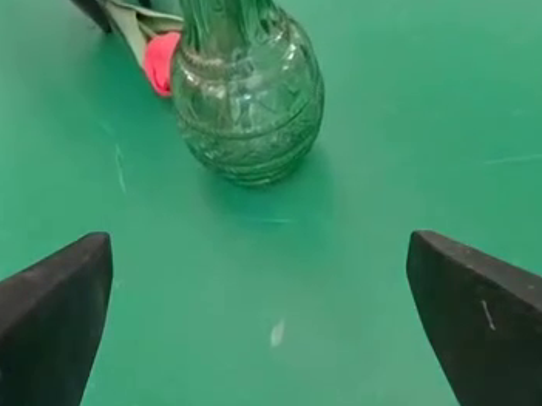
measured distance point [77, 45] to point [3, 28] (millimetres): 84
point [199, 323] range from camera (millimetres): 233
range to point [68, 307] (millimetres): 80
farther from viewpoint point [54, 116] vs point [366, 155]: point [54, 116]
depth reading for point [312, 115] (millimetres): 231
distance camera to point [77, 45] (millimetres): 354
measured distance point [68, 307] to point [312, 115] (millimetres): 170
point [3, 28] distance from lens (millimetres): 381
